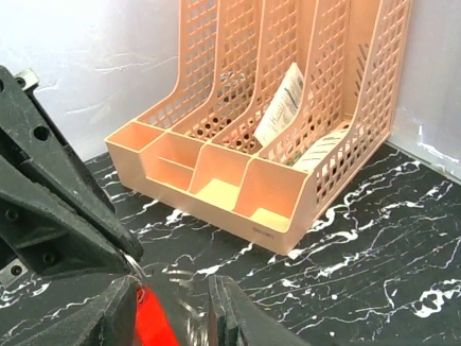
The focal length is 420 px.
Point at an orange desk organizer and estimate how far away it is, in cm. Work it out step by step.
Pixel: (189, 154)
Edge pixels: (180, 41), (389, 133)
Size in pixels = sqrt((389 - 180)^2 + (133 - 41)^2) = 228 px
Real size ≈ 36.6 cm
Distance = focal length * real size / size in pixels = 420 * 36.6 / 228 = 67.4 cm
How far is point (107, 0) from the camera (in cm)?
68.2
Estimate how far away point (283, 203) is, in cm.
55.6
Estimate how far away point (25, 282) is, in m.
0.584
